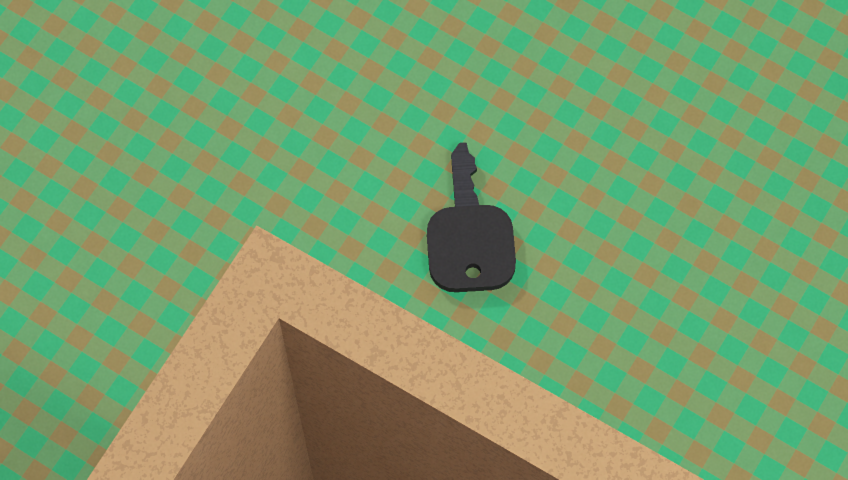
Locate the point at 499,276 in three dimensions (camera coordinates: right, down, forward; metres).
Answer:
(0.019, 0.009, 0.479)

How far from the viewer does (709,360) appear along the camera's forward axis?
47.5cm

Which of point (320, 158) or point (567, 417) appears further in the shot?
point (320, 158)

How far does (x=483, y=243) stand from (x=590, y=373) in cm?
4.3

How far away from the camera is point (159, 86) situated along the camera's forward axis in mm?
500

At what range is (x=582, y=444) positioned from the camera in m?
0.241

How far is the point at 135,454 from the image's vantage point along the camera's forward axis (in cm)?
24.0

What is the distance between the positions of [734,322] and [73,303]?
169 mm

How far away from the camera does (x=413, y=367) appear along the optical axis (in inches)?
9.62

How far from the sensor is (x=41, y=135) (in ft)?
1.624

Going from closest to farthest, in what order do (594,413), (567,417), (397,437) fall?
(567,417), (397,437), (594,413)

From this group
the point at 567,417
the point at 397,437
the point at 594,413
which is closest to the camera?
the point at 567,417

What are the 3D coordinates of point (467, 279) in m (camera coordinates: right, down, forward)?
(0.011, 0.010, 0.479)

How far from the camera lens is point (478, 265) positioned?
480 mm

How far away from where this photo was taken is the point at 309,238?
1.593ft

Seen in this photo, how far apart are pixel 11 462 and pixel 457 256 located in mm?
123

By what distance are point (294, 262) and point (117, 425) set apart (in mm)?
231

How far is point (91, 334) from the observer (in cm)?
47.6

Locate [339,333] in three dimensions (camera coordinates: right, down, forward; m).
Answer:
(-0.011, 0.012, 0.246)

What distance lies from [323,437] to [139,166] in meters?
0.208
